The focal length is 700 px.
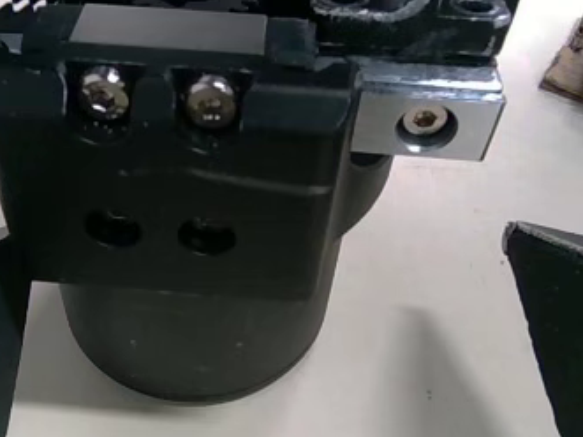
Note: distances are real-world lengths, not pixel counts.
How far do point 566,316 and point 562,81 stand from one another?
0.358ft

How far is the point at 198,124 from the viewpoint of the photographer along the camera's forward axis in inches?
2.72

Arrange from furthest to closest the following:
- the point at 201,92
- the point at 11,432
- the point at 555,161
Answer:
the point at 555,161
the point at 11,432
the point at 201,92

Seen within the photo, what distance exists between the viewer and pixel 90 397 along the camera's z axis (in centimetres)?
11.3

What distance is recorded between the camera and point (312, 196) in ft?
0.238

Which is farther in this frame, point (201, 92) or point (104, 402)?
point (104, 402)

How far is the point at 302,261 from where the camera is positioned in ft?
0.261

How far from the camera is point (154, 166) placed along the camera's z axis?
70 millimetres

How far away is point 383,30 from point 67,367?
0.078m

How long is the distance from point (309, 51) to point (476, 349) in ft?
0.251

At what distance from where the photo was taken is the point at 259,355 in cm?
10.5

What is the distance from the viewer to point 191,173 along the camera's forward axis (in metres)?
0.071

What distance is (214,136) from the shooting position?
69mm

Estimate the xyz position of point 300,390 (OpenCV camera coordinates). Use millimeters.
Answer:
(1, 29, 118)

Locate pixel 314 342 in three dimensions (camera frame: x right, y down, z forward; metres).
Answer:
(0.004, 0.022, 0.124)

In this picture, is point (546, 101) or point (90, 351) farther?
point (546, 101)

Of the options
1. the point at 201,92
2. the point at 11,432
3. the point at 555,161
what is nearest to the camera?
the point at 201,92

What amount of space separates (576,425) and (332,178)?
4.4cm

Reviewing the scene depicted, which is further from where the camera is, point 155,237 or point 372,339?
point 372,339

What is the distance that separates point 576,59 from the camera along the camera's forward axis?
0.191 m

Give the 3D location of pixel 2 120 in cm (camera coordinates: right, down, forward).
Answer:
(-2.9, -1.0, 6.6)

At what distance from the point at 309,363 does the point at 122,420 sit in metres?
0.033
